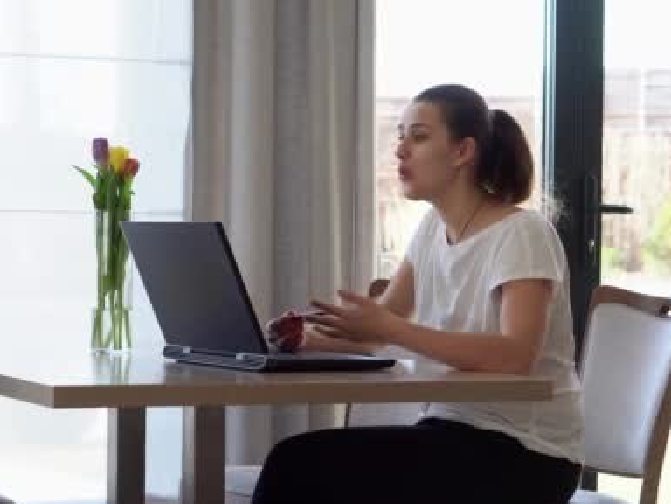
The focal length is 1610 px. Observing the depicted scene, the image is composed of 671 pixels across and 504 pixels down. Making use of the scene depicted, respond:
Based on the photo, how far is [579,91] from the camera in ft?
14.3

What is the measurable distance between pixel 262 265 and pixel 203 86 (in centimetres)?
45

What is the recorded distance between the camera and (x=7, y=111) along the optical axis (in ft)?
12.1

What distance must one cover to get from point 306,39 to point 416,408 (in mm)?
981

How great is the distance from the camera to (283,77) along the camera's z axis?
12.9 ft

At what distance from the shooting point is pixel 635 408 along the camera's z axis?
123 inches

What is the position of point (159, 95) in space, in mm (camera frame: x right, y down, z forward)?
(-412, -367, 3780)

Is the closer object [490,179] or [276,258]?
[490,179]

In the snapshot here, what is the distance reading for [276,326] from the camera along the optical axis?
261cm

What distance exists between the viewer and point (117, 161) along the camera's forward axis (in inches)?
108

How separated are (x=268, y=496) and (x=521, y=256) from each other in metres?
0.59

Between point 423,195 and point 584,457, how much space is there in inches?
22.9

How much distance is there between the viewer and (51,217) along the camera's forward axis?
12.2ft

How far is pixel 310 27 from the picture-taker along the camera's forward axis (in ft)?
12.8

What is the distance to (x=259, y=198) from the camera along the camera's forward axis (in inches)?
151

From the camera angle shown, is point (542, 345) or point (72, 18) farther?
point (72, 18)

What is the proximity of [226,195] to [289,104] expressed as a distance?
0.28 metres

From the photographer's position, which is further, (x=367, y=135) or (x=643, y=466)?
(x=367, y=135)

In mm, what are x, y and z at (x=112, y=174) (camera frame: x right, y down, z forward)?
(-379, -132, 2739)

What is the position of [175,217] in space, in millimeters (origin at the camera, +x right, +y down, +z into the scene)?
(-379, -81, 3817)

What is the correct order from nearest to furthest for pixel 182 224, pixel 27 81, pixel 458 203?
pixel 182 224, pixel 458 203, pixel 27 81

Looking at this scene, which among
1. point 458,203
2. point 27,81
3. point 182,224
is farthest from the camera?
point 27,81

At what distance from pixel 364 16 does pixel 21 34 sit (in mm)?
832
